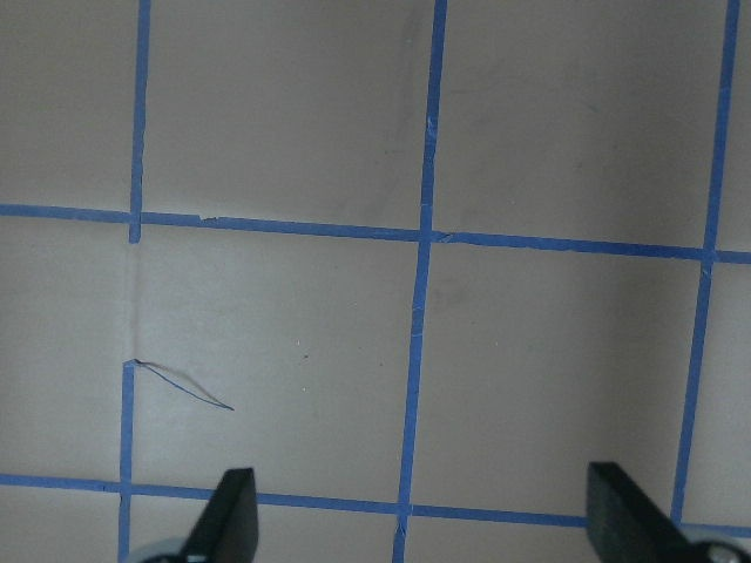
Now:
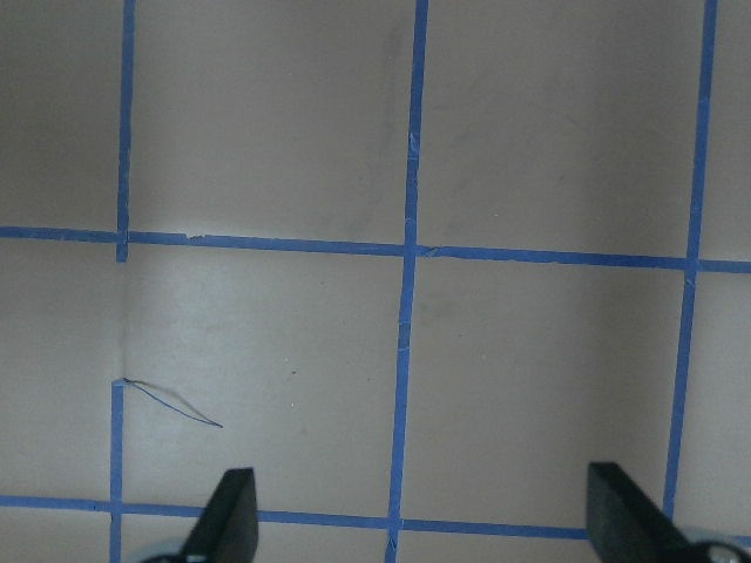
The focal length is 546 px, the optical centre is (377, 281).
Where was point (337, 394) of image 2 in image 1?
[349, 379]
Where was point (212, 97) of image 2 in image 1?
[229, 78]
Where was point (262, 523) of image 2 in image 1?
[271, 508]
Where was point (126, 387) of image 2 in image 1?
[137, 368]
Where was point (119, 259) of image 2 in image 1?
[131, 240]
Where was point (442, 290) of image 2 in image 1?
[457, 276]
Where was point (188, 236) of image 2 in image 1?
[202, 218]
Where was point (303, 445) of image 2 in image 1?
[314, 429]
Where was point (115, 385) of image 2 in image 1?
[126, 366]
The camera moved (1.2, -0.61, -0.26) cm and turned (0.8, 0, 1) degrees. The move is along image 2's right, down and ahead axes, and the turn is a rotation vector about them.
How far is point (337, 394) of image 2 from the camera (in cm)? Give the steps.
In image 1: (349, 379)
Lens distortion: small
With the camera's turn undone = (349, 379) rotated by (-0.8, 0, -1) degrees = (351, 387)
Disparity in x = 351 - 337 = 14 px
Pixels from centre = 351 - 377 = -26 px
Depth = (focal length * move right - pixels from centre * move ahead) / disparity = (546 * 1.2 - (-26) * (-0.26)) / 14 = (655.2 - 6.76) / 14 = 648.44 / 14 = 46.3 cm
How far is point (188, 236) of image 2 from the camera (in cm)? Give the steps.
In image 1: (202, 218)
Lens distortion: small
With the camera's turn undone = (202, 218) rotated by (-0.8, 0, -1) degrees = (201, 229)
Disparity in x = 201 - 188 = 13 px
Pixels from centre = 201 - 377 = -176 px
Depth = (focal length * move right - pixels from centre * move ahead) / disparity = (546 * 1.2 - (-176) * (-0.26)) / 13 = (655.2 - 45.76) / 13 = 609.44 / 13 = 46.9 cm
